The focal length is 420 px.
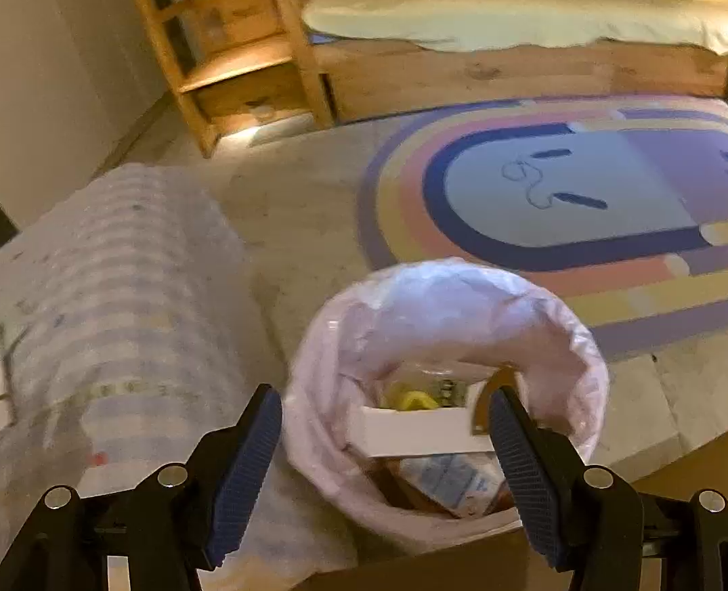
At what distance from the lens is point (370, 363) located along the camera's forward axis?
1.482ft

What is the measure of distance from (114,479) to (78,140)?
1799mm

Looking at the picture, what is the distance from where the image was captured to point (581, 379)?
0.305 m

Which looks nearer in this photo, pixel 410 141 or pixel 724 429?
pixel 724 429

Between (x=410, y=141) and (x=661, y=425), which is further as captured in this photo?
(x=410, y=141)

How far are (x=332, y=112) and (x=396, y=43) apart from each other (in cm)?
32.7

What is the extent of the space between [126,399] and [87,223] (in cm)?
25.3

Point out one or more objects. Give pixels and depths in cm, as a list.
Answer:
- lined bin (447, 304): 43.9 cm

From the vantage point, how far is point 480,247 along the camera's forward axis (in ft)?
2.650

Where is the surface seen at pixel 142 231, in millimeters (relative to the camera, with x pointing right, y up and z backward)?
(-214, 60, -359)

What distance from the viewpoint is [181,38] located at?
2.150 m

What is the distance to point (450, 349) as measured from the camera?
48.8 centimetres

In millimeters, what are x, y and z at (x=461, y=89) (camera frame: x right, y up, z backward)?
(297, 642, -1161)

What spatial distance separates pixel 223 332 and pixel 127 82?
205.0 centimetres

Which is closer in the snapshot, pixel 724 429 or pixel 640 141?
pixel 724 429

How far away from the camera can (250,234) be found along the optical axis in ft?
3.310

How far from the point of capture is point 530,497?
3.15 inches

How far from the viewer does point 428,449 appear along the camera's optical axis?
38.6 cm
